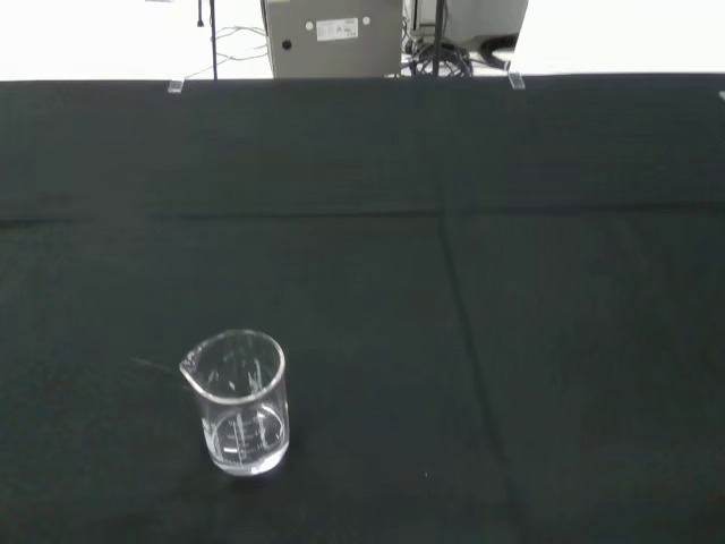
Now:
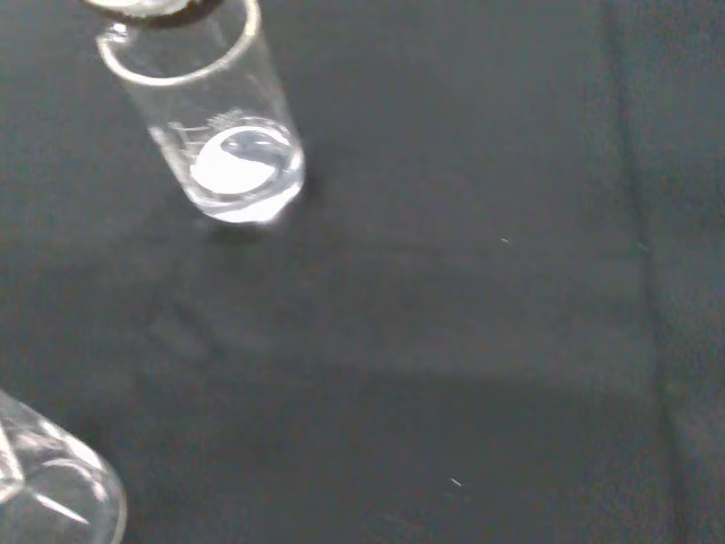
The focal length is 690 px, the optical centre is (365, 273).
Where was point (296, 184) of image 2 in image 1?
[285, 445]
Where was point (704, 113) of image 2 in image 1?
[524, 387]
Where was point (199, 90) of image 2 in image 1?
[249, 400]
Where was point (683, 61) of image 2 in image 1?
[507, 353]
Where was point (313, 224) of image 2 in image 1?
[300, 473]
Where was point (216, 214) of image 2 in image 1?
[233, 470]
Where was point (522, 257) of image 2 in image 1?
[437, 486]
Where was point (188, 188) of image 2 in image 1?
[216, 454]
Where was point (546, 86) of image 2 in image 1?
[432, 370]
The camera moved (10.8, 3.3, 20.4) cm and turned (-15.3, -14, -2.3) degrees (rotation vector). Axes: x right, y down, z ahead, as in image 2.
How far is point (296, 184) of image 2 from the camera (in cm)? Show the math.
Same point in image 1: (285, 445)
Lens distortion: small
Without the rotation = (285, 445) rotated by (15.3, 14, 2.3) degrees = (452, 257)
Shift in x = 452 - 296 = 156 px
Pixels from centre = 452 - 365 = 87 px
Depth = (focal length * move right - pixels from centre * move ahead) / shift = (690 * 10.8 - 87 * 20.4) / 156 = (7452 - 1774.8) / 156 = 5677.2 / 156 = 36.4 cm
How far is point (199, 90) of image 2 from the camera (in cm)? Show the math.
Same point in image 1: (249, 400)
Lens distortion: small
Without the rotation = (249, 400) rotated by (15.3, 14, 2.3) degrees = (419, 212)
Shift in x = 419 - 199 = 220 px
Pixels from centre = 419 - 365 = 54 px
Depth = (focal length * move right - pixels from centre * move ahead) / shift = (690 * 10.8 - 54 * 20.4) / 220 = (7452 - 1101.6) / 220 = 6350.4 / 220 = 28.9 cm
